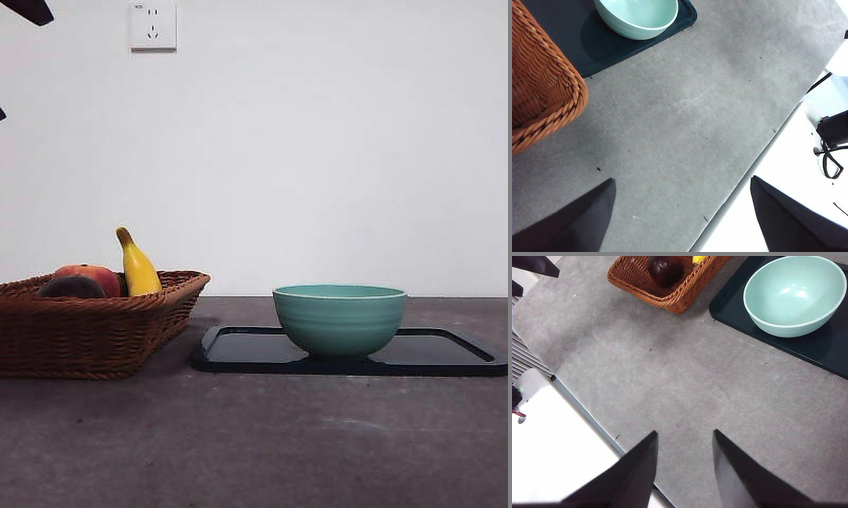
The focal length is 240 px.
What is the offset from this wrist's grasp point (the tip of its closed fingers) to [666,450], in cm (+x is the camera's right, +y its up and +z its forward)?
(-2.6, -6.7, 20.9)

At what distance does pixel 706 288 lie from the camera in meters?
0.435

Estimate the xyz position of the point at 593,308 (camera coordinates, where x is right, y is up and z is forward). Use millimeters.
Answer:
(-199, 161, 526)

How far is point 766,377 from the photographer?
1.074 feet

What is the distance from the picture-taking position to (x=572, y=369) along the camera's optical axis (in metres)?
0.469

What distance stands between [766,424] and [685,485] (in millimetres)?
129

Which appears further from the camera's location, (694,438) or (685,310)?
(685,310)

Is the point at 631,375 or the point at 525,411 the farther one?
the point at 525,411

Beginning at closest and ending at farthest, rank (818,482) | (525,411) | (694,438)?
1. (818,482)
2. (694,438)
3. (525,411)

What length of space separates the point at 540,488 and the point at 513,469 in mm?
82

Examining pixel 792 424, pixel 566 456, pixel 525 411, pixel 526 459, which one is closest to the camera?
pixel 792 424

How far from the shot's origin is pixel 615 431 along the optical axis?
1.229 feet

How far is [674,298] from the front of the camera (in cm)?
36.8

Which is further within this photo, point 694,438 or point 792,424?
point 694,438

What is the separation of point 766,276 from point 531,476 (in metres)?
0.489

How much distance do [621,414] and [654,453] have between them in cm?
28.9

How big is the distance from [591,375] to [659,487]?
24.2cm

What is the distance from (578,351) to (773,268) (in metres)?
0.388

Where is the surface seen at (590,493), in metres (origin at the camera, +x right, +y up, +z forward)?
(-0.028, -0.033, 0.071)

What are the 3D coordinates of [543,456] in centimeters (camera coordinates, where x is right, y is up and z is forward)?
(-23.8, -12.7, 40.3)

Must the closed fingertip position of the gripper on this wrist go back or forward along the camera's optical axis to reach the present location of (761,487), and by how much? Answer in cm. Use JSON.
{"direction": "back", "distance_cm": 5.1}

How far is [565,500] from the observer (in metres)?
0.068

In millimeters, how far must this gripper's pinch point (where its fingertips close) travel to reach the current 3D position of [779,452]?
203

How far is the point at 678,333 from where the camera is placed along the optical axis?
414mm

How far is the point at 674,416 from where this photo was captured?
350 mm

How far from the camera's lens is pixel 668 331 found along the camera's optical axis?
423 millimetres

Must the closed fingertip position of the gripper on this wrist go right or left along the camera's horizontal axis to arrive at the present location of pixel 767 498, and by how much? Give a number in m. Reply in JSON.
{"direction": "right", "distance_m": 0.022}
